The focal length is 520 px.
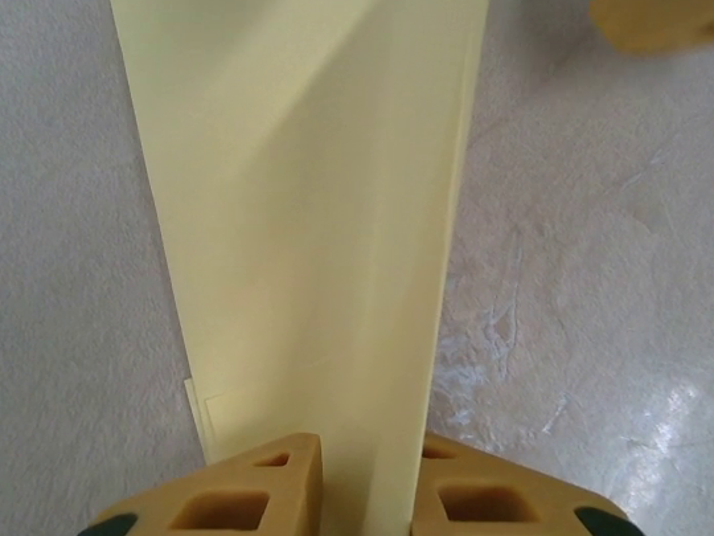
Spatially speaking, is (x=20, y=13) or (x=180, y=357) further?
(x=20, y=13)

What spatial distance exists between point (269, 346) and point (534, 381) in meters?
0.053

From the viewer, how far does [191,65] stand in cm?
11.9

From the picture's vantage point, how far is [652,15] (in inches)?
3.78

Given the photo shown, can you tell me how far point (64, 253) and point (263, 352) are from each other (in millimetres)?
48

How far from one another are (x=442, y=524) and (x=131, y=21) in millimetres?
128

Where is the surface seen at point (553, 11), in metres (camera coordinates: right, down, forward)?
(0.050, -0.065, 0.129)

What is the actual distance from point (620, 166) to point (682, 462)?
63 millimetres

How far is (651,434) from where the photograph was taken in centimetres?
10.2

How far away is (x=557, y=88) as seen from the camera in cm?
12.3

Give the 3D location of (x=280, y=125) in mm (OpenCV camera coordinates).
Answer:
(-17, -32, 115)

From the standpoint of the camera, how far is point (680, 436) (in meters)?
0.102

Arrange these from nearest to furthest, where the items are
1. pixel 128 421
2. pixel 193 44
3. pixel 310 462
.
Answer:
pixel 310 462
pixel 128 421
pixel 193 44

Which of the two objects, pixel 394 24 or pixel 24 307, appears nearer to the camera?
pixel 24 307

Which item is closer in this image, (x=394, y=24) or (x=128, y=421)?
(x=128, y=421)

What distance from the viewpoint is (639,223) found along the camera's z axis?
11.4 cm

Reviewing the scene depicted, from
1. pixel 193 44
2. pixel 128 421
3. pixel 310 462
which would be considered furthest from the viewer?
pixel 193 44

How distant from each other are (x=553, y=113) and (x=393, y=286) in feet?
0.190

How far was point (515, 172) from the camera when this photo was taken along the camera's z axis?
0.116 metres

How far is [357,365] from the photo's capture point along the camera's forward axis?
101mm

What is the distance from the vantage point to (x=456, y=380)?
0.103 metres

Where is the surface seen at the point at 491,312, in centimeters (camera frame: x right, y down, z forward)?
(2.8, 0.9, 10.7)

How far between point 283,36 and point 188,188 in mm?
44
